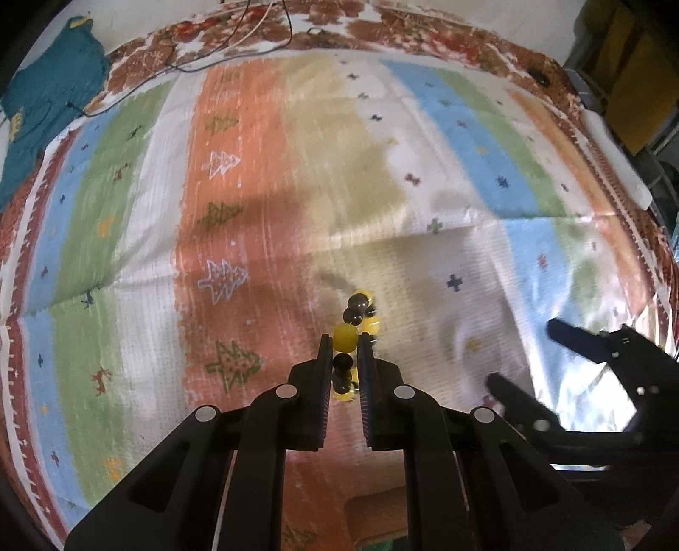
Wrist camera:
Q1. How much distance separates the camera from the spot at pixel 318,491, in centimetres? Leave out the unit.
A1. 14.4

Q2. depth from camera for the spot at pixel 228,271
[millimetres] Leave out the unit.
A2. 194

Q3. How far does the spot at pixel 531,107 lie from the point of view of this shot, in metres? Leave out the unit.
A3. 0.429

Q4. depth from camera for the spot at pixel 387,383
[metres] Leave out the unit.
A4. 0.085

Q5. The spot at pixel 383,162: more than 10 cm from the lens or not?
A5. yes

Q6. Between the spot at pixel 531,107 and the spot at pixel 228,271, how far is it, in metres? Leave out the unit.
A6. 0.761

